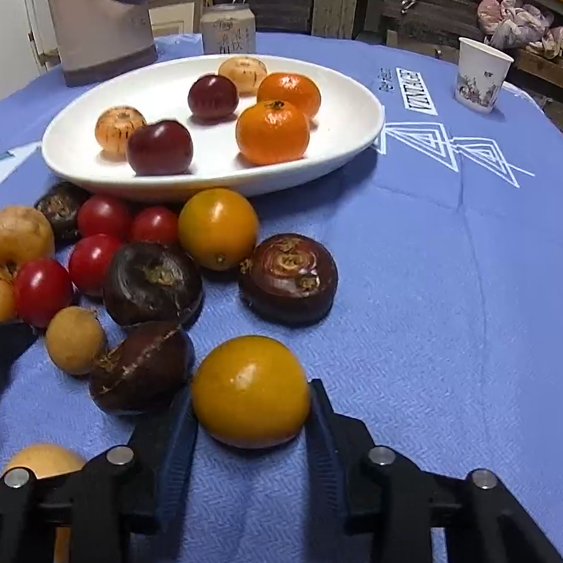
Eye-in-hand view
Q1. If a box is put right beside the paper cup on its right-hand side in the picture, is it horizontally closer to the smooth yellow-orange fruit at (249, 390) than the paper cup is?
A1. no

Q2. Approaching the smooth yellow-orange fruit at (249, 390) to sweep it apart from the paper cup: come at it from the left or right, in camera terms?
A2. right

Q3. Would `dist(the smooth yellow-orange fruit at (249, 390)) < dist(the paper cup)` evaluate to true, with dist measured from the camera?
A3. yes

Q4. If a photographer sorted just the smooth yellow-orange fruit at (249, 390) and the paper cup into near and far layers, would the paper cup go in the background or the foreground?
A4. the background

